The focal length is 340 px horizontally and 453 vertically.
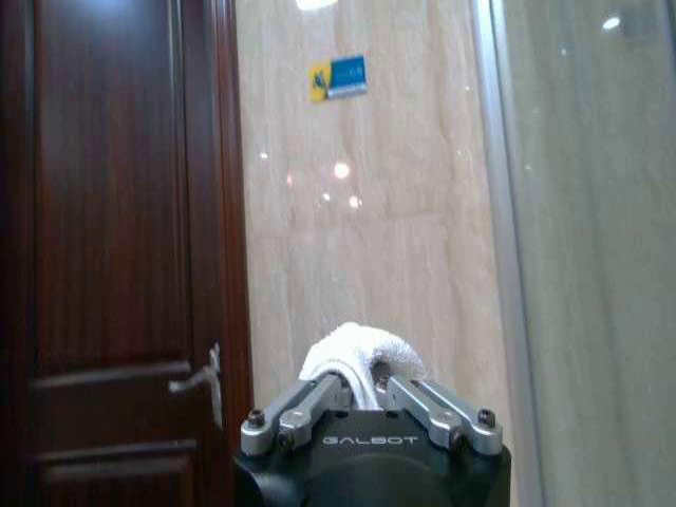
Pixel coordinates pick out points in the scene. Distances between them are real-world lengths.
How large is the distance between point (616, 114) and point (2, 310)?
146.0 cm

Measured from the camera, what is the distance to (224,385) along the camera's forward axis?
2.315 ft

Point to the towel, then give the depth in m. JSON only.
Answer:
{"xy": [356, 355], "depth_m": 0.179}

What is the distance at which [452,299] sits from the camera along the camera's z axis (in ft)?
2.196

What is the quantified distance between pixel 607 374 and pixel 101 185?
1184 millimetres

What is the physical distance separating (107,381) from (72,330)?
14.0 centimetres

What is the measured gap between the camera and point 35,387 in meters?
0.869

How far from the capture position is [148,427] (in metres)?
0.829

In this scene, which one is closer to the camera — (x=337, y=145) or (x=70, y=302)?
(x=337, y=145)

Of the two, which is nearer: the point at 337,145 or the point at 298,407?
the point at 298,407

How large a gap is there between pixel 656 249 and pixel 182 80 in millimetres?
1072

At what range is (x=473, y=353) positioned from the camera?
0.657 m

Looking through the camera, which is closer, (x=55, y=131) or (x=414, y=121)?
(x=414, y=121)

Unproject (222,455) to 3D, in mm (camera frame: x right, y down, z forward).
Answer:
(-281, 348, 805)

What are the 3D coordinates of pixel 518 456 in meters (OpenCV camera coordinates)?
(0.320, 0.270, 0.619)

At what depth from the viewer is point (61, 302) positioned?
87.7 centimetres

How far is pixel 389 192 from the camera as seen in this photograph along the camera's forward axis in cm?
70.2

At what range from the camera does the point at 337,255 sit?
70.6 centimetres
